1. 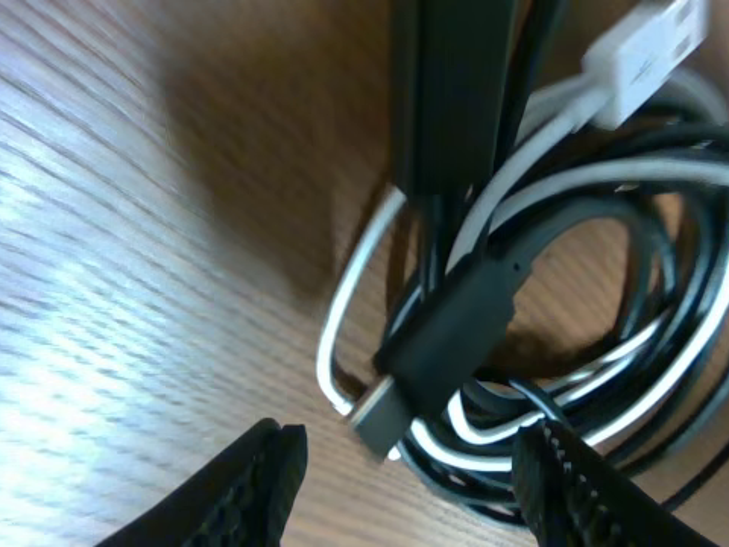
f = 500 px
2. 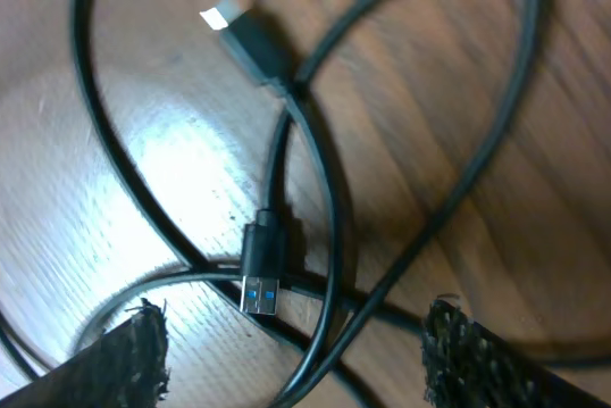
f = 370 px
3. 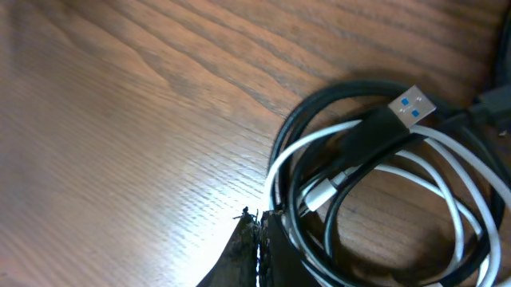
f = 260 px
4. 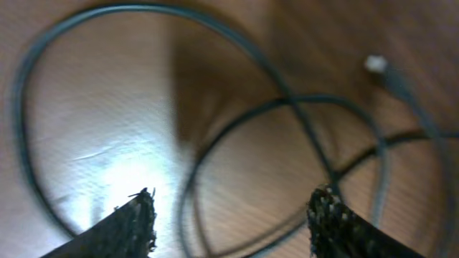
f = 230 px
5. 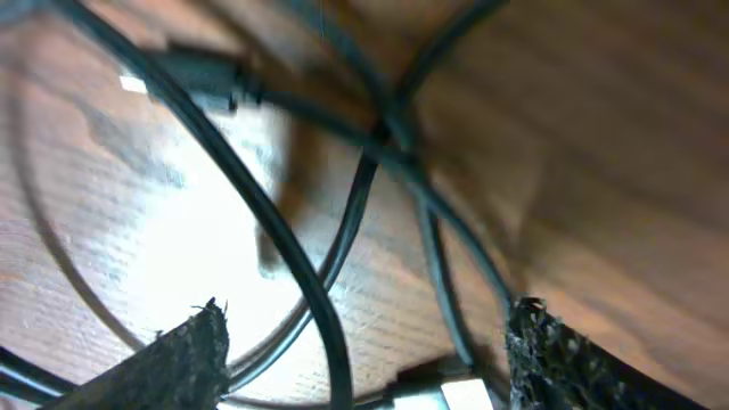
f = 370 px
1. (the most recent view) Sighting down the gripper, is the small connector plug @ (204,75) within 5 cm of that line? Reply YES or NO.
NO
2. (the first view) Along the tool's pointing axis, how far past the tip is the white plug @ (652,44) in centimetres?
2.5 cm more.
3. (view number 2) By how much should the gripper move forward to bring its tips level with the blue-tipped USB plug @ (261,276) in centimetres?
Something like 3.3 cm.
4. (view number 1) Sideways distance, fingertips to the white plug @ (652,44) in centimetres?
I'd say 4.3 cm right.
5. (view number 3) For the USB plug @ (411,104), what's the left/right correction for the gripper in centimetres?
It comes to 6.4 cm right.
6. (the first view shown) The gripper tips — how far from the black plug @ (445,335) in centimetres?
Around 2.3 cm to the black plug @ (445,335).
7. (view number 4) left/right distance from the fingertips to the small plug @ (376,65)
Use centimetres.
Something like 8.7 cm right.
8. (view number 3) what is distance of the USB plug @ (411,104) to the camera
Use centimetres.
About 10.4 cm from the camera.
